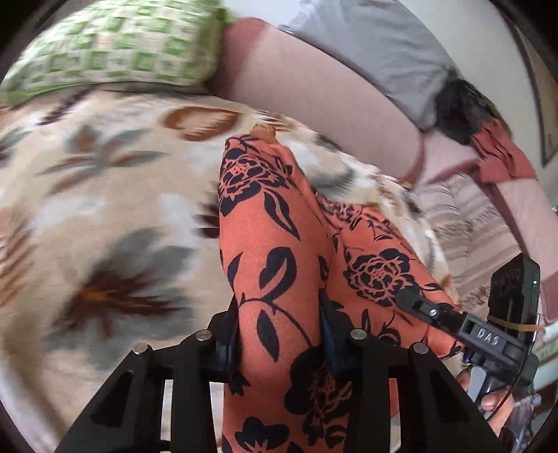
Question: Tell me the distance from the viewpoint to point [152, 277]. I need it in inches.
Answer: Estimated at 6.6 inches.

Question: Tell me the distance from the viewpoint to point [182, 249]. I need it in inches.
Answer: Estimated at 7.7 inches.

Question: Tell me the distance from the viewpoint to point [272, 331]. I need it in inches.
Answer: Estimated at 3.3 inches.

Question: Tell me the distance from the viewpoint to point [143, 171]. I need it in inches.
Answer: Estimated at 8.2 inches.

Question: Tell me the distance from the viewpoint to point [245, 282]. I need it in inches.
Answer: Estimated at 3.8 inches.

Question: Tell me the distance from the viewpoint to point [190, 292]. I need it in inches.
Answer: Estimated at 7.1 inches.

